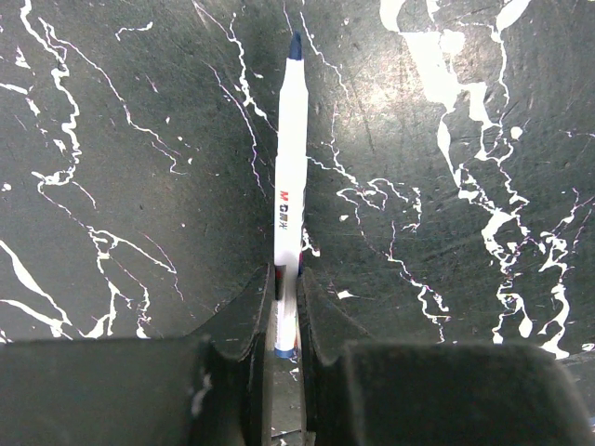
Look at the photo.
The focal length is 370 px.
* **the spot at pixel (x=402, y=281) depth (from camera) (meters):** 0.171
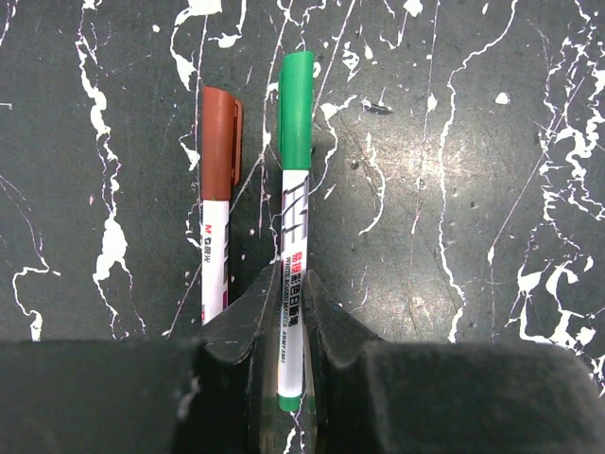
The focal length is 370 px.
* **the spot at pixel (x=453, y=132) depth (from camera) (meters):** 0.144
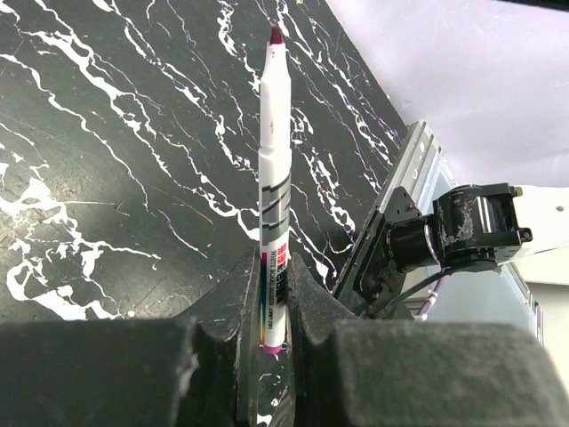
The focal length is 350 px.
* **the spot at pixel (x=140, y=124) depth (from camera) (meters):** 0.274
